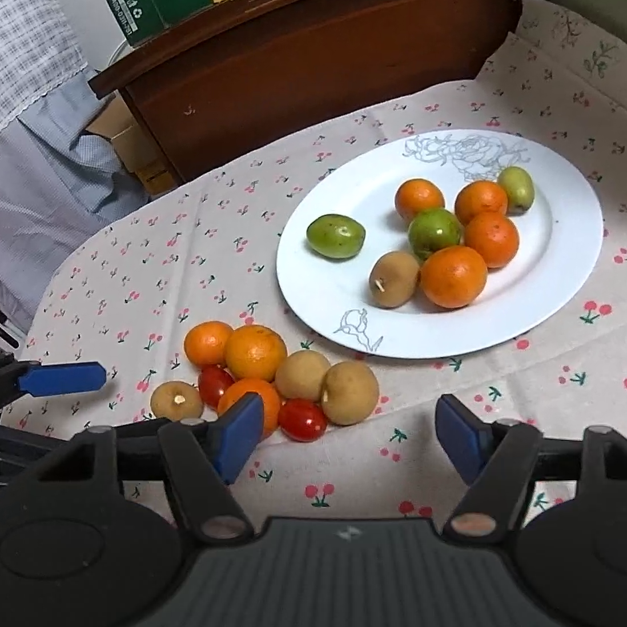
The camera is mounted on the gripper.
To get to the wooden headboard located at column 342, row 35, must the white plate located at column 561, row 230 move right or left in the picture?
left
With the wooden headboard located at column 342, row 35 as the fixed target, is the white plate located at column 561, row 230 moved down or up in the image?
up
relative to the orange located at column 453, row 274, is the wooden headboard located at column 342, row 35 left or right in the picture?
left
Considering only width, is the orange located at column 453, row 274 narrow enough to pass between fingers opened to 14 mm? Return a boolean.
false
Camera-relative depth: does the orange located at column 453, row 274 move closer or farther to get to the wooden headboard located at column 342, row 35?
farther
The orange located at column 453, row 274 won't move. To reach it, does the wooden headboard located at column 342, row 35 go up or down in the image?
down
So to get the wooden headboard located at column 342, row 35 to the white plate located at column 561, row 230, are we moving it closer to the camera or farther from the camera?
closer
